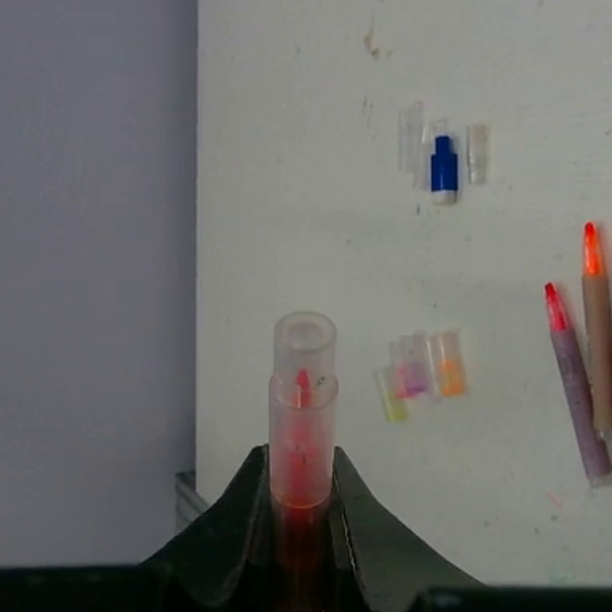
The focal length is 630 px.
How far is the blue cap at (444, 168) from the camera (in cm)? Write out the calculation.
True size ≈ 3.4 cm
Endpoints: (444, 135), (444, 190)
Apparent size = 190 - 135 = 55 px
Distance from the camera = focal length × true size / apparent size = 630 × 3.4 / 55 = 38.9 cm
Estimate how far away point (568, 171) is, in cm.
31.6
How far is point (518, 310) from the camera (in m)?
0.35
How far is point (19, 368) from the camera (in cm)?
66.3
